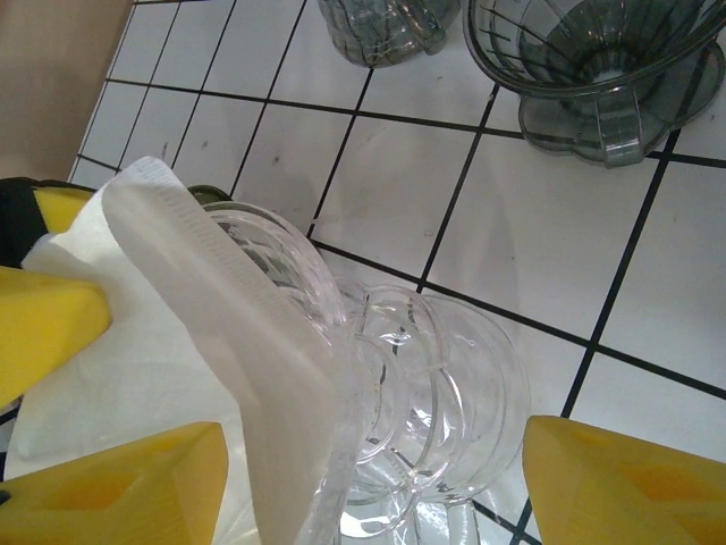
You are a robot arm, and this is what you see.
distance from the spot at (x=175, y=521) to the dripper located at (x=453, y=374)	200 mm
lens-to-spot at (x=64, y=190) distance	204 mm
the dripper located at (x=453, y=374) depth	252 mm
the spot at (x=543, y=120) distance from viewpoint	244 mm
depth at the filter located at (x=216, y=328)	105 mm
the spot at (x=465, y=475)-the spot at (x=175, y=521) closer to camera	the spot at (x=175, y=521)
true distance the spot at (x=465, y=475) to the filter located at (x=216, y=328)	186 mm
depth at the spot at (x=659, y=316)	208 mm
